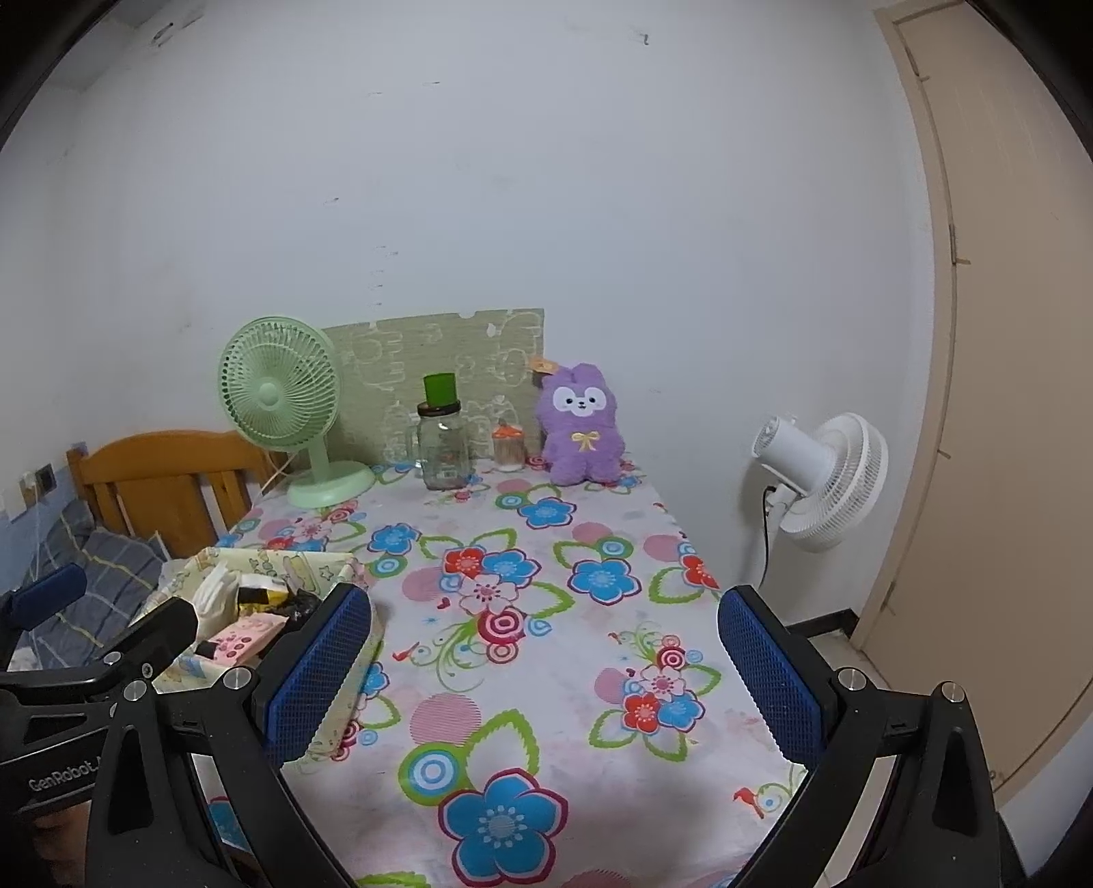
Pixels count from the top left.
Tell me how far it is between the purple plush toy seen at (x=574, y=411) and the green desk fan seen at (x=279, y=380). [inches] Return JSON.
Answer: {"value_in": 18.3}
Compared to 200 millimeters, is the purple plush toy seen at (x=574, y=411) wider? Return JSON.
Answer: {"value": false}
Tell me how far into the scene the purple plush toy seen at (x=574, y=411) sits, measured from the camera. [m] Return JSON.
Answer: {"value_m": 0.685}
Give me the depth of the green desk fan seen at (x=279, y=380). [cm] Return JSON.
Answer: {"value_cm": 50.8}
